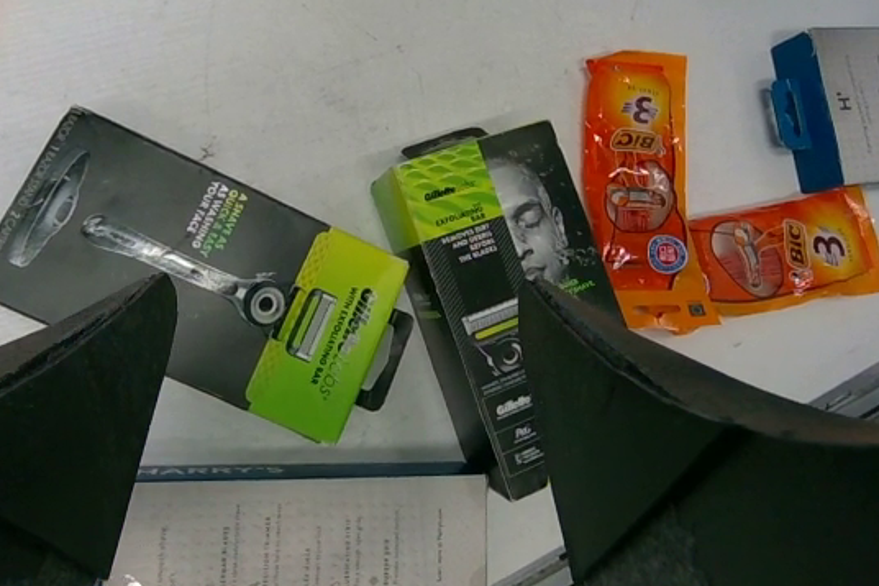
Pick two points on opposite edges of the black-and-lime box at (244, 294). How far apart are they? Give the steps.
Actual span ≈ 19.9 cm
Edge pixels: (16, 195), (397, 360)
Apparent span = √((397 - 16)² + (360 - 195)²) = 415 px
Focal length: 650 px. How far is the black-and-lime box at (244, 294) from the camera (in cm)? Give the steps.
Depth = focal length × actual span / apparent span = 650 × 19.9 / 415 = 31.2 cm
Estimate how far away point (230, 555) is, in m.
0.302
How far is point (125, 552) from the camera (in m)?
0.293
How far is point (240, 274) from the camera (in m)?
0.308
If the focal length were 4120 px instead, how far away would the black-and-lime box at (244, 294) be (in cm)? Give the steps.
Depth = focal length × actual span / apparent span = 4120 × 19.9 / 415 = 197.6 cm
